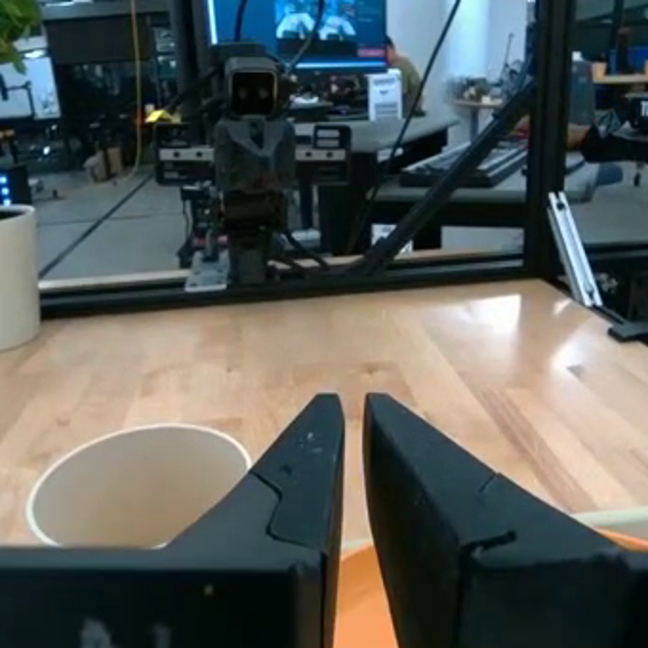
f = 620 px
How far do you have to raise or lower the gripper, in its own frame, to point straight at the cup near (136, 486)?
down 102 mm
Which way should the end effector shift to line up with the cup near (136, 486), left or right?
left
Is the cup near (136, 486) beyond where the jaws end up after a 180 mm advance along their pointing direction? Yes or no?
no
